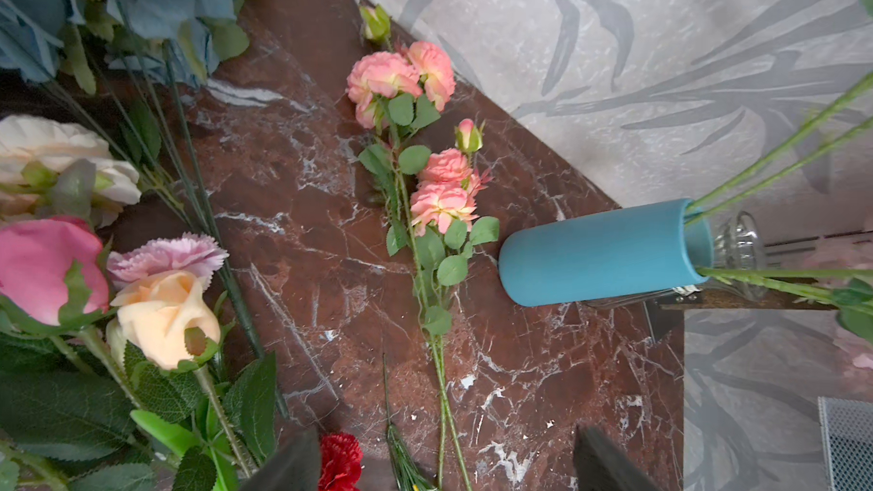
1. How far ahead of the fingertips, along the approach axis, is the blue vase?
Around 0.210 metres
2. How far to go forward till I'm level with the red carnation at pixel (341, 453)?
Around 0.108 metres
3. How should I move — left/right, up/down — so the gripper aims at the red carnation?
Left by 0.087 metres, then down by 0.163 metres
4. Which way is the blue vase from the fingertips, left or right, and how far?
Right by 0.170 metres
